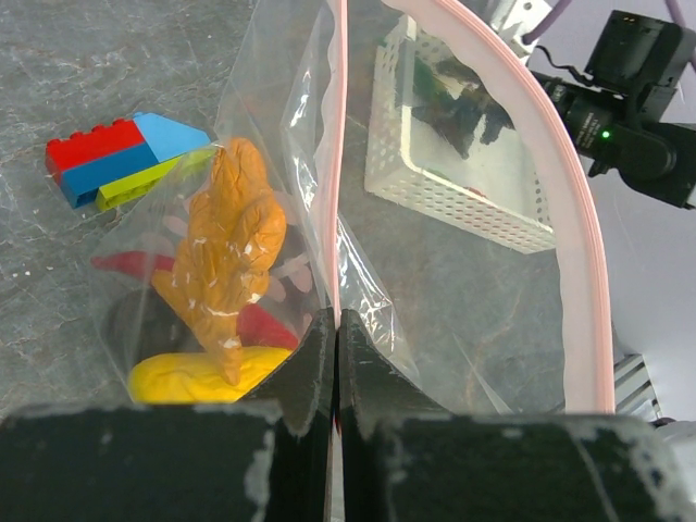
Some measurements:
- Roughly how far is the spot at pixel (371,136) from the spot at pixel (691,163) in the actual scene?
- 11.4 in
- I'd like to know how much farther the spot at pixel (127,221) is than the spot at pixel (257,368) from where the camera is.
- 3.3 in
- need distance the spot at pixel (127,221) to the spot at pixel (360,224)
- 8.8 in
- Of the spot at pixel (371,136) and the spot at pixel (112,257), which one is farther from the camera?
- the spot at pixel (371,136)
- Camera-to-spot at pixel (691,163) range?
- 14.3 in
